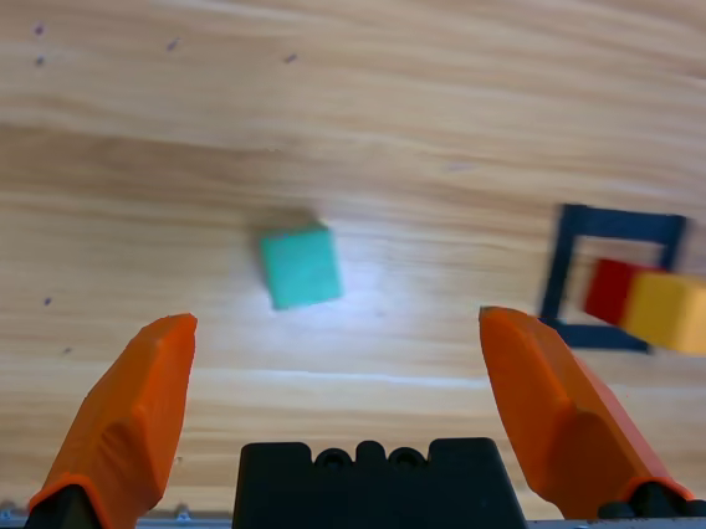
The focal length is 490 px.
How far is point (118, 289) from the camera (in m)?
0.303
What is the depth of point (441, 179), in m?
0.311
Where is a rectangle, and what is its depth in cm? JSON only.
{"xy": [564, 265], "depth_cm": 33.7}
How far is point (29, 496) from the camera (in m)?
0.329
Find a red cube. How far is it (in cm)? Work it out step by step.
Position in the image: (609, 289)
Opposite edges: (598, 318), (626, 264)
Size in the image = √((626 − 598)² + (318 − 264)²) = 61 px
Physical size ≈ 4.0 cm
Depth = focal length × physical size / size in the image = 490 × 4.0 / 61 = 32.1 cm
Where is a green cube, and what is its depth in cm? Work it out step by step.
Position in the image: (300, 266)
Opposite edges: (263, 274), (337, 259)
Size in the image = √((337 − 263)² + (274 − 259)²) = 76 px
Physical size ≈ 4.2 cm
Depth = focal length × physical size / size in the image = 490 × 4.2 / 76 = 27.1 cm
